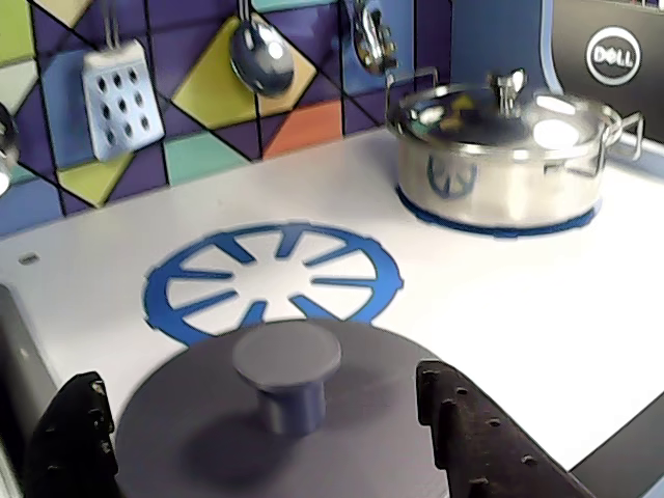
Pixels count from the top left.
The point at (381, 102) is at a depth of 44 centimetres.
